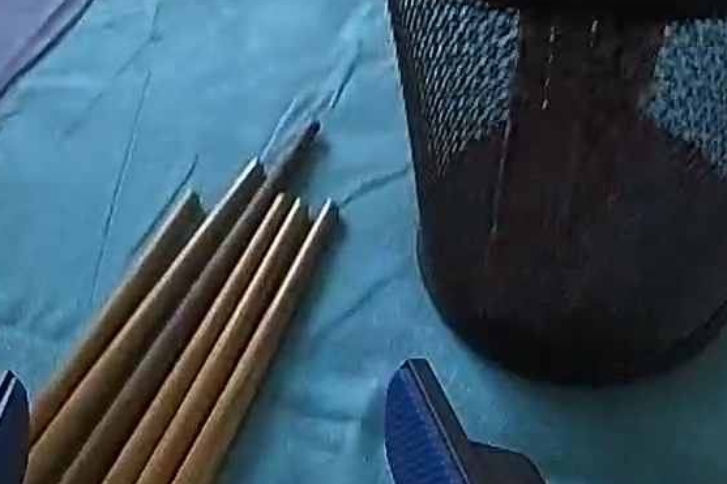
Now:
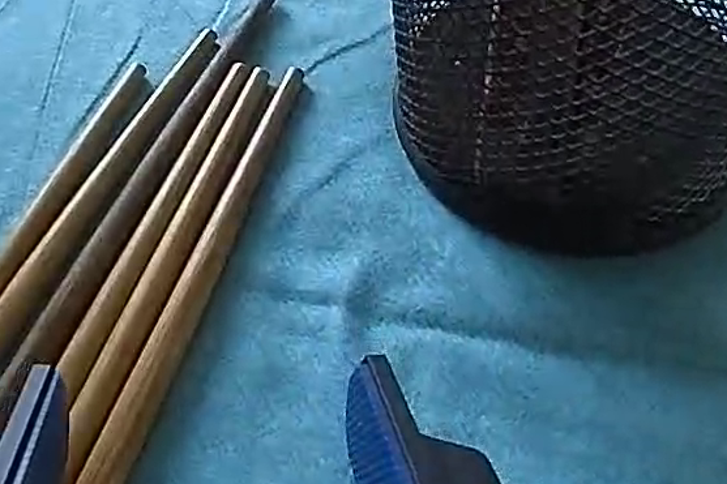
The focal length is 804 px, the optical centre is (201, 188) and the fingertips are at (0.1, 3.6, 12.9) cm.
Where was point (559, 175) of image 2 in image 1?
[550, 319]
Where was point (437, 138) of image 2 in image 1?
[448, 279]
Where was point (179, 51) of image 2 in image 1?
[230, 180]
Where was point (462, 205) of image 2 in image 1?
[469, 336]
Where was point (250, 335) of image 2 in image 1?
[279, 446]
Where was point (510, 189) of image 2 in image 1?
[512, 324]
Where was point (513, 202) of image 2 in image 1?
[513, 336]
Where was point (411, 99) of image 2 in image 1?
[427, 243]
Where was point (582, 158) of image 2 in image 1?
[570, 306]
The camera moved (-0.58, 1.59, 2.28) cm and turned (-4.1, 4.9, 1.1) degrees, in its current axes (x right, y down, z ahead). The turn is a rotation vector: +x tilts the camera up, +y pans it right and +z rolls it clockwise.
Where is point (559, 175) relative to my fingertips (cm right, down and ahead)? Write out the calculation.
Match in image 1: (550, 319)
Lens distortion: significant, but it mostly cancels in the depth
Corrected for the turn = (550, 319) rotated by (4.1, -4.9, -1.1) degrees = (470, 251)
Disparity in x = 470 - 559 = -89 px
Pixels from centre = 470 - 201 = 269 px
Depth = (focal length * move right - pixels from centre * move ahead) / disparity = (804 * (-0.58) - 269 * 2.28) / (-89) = (-466.32 - 613.32) / (-89) = -1079.64 / (-89) = 12.1 cm
Right of the camera ~ 5.8 cm
Down from the camera ~ -0.2 cm
From the fingertips = (right, down, depth) - fingertips = (5.8, -0.2, 12.1) - (0.1, 3.6, 12.9) = (5.7, -3.8, -0.8) cm
Is that point where the fingertips would close? no
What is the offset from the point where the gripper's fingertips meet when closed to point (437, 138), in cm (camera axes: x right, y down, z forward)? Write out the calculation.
Match in image 1: (448, 279)
Lens distortion: small
Corrected for the turn = (448, 279) rotated by (4.1, -4.9, -1.1) degrees = (375, 216)
Disparity in y = 216 - 138 = 78 px
Pixels from centre = 216 - 188 = 28 px
Depth = (focal length * move down - pixels from centre * move ahead) / disparity = (804 * 1.59 - 28 * 2.28) / 78 = (1278.36 - 63.84) / 78 = 1214.52 / 78 = 15.6 cm
Right of the camera = (x - centre x) * depth / focal length = (437 - 201) * 15.6 / 804 = 4.6 cm
Down from the camera = (y - centre y) * depth / focal length = (138 - 188) * 15.6 / 804 = -1.0 cm
From the fingertips = (right, down, depth) - fingertips = (4.6, -1.0, 15.6) - (0.1, 3.6, 12.9) = (4.5, -4.6, 2.7) cm
Is that point where the fingertips would close? no
